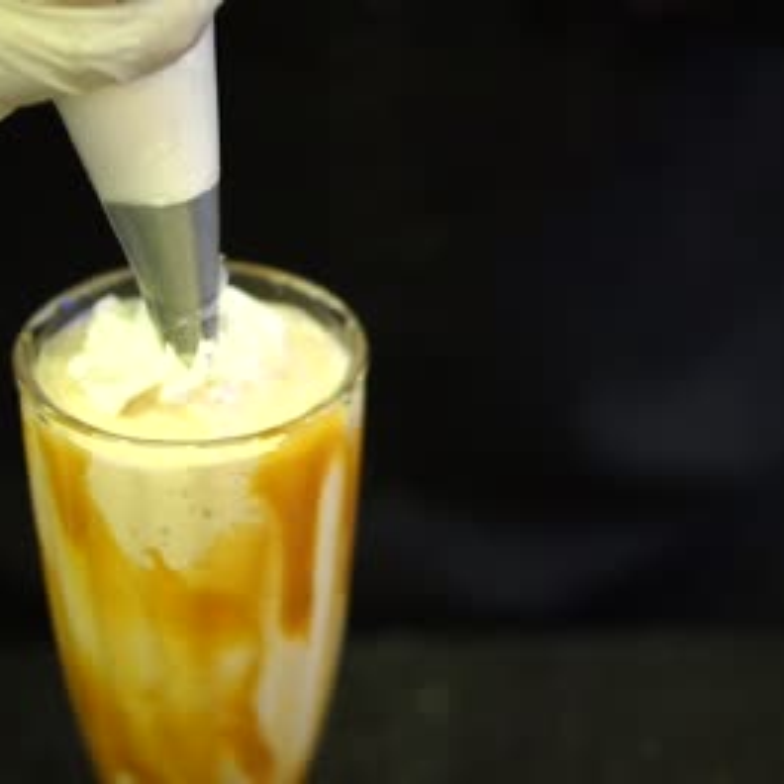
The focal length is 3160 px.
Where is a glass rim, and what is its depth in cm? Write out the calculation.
Pixel: (245, 438)
Edge pixels: (13, 363), (366, 348)
Span in pixels = sqrt((366 - 13)**2 + (363 - 348)**2) = 353 px
Real span ~ 8.5 cm
Depth = focal length * real span / span in pixels = 3160 * 8.5 / 353 = 76.1 cm
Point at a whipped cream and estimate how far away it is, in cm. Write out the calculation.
Pixel: (197, 387)
Edge pixels: (37, 375), (345, 366)
Span in pixels = sqrt((345 - 37)**2 + (375 - 366)**2) = 308 px
Real span ~ 7.3 cm
Depth = focal length * real span / span in pixels = 3160 * 7.3 / 308 = 74.9 cm
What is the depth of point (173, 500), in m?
0.729
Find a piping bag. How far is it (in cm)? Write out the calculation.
Pixel: (161, 185)
Edge pixels: (144, 78), (188, 360)
Span in pixels = sqrt((188 - 144)**2 + (360 - 78)**2) = 285 px
Real span ~ 6.3 cm
Depth = focal length * real span / span in pixels = 3160 * 6.3 / 285 = 69.9 cm
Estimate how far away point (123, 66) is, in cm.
66.1
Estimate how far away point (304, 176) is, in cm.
93.4
